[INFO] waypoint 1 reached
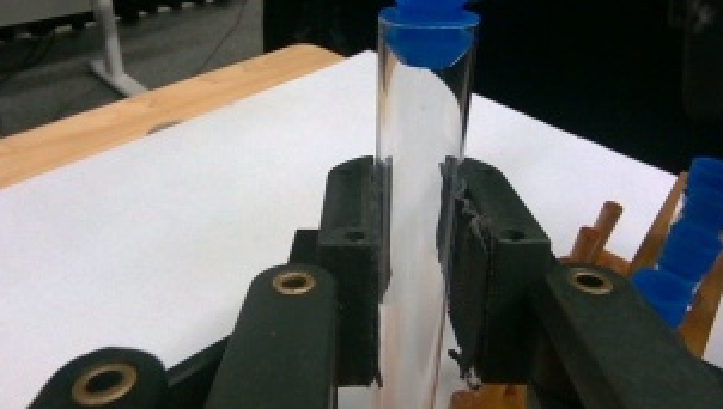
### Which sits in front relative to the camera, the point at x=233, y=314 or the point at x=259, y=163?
the point at x=233, y=314

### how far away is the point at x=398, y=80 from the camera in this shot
67 mm

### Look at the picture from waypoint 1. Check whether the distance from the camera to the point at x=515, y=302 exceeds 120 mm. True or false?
false

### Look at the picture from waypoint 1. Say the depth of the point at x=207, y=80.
537 mm

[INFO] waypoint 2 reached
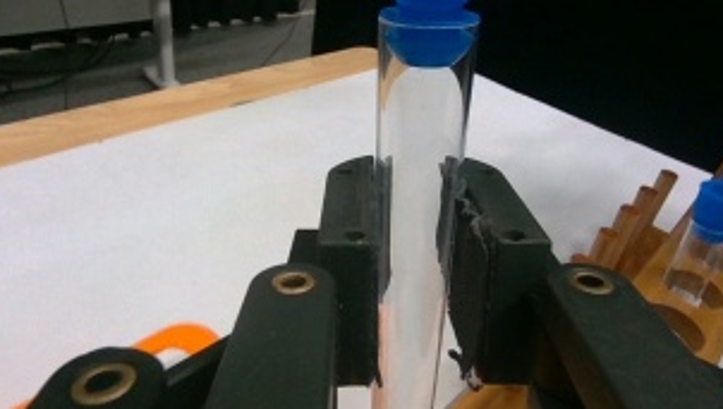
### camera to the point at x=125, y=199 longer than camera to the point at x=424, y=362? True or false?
true

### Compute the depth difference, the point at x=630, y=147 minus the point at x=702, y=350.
324 mm

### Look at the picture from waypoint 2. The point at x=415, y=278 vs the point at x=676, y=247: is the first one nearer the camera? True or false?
true

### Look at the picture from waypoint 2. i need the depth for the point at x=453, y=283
87 mm

